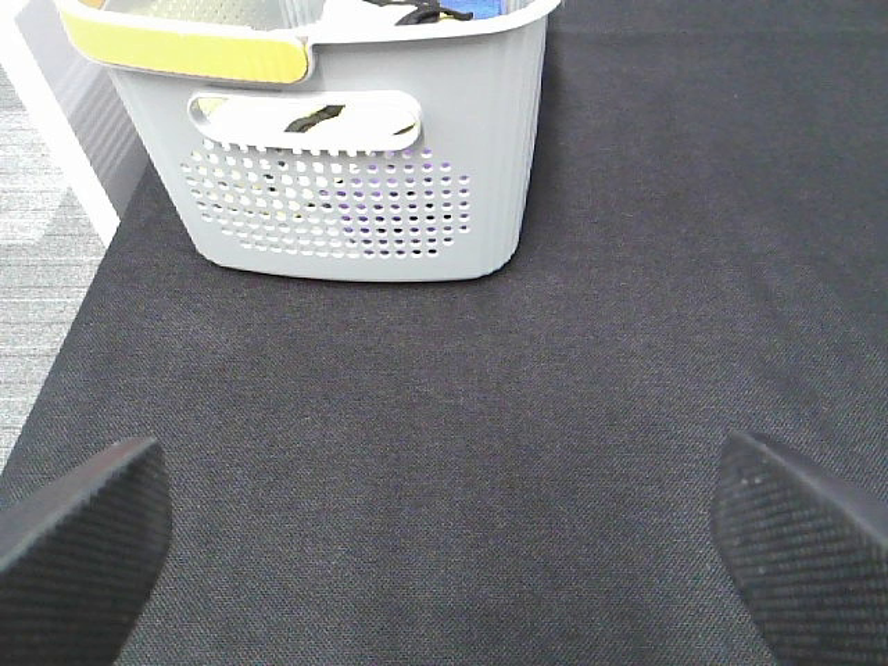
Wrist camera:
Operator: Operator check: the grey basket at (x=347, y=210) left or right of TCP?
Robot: Left
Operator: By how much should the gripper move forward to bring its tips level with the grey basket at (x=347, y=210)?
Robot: 291 mm
